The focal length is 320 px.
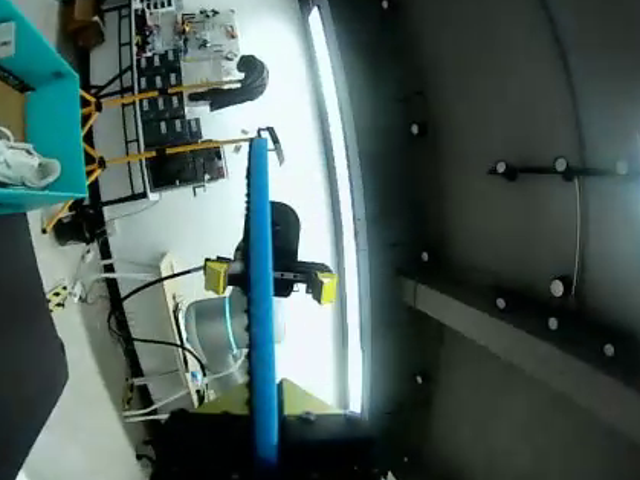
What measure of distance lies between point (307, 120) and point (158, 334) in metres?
2.798

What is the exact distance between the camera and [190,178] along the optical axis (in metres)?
2.510

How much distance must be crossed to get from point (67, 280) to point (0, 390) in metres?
2.099

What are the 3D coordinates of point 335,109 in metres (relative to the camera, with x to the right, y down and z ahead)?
(0.188, -1.297, 3.030)

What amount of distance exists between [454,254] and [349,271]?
3.640 ft

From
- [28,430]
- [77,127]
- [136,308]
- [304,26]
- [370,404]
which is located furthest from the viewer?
[370,404]

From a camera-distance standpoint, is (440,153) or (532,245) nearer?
(532,245)

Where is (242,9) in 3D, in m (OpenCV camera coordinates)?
(-0.734, -2.626, 2.886)

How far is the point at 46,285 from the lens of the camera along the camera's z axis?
1499mm

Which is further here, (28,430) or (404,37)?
(404,37)

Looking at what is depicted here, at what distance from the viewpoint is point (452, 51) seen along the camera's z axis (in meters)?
2.443

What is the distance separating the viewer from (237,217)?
120.76 inches

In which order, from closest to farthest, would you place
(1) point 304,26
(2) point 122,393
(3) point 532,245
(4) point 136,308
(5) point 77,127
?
1. (5) point 77,127
2. (3) point 532,245
3. (2) point 122,393
4. (4) point 136,308
5. (1) point 304,26

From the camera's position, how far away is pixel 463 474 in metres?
2.751

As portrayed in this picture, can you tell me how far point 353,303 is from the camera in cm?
335.7

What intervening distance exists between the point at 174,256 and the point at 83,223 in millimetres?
1124

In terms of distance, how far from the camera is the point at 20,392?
31.7 cm

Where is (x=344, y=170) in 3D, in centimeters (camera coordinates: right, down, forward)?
(25.3, -68.4, 313.3)

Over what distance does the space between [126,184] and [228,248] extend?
1.194m

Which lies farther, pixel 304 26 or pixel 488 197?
pixel 304 26

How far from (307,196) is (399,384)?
258.6cm

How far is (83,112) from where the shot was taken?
73.99 inches

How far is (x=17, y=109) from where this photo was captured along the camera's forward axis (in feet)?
1.339
